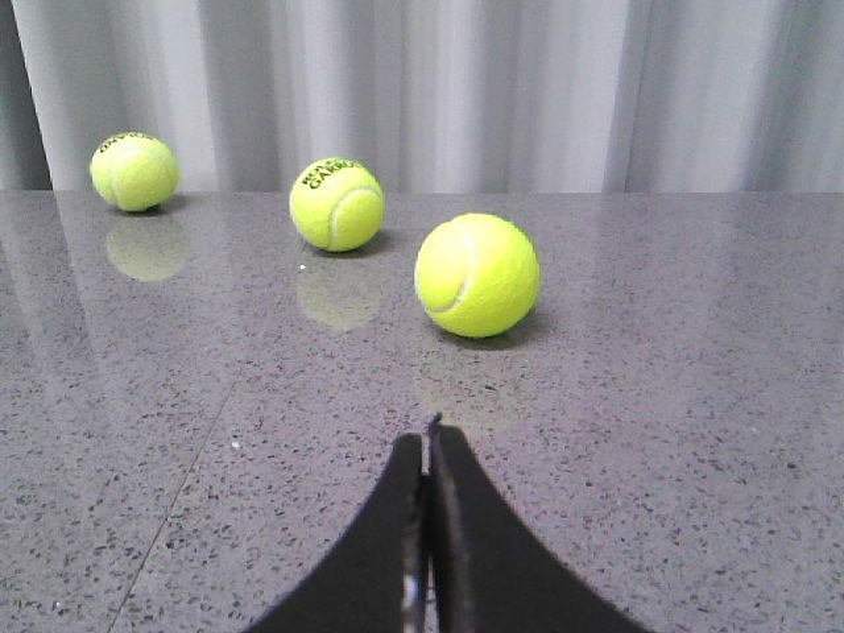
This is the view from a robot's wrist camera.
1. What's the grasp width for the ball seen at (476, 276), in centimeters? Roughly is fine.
6
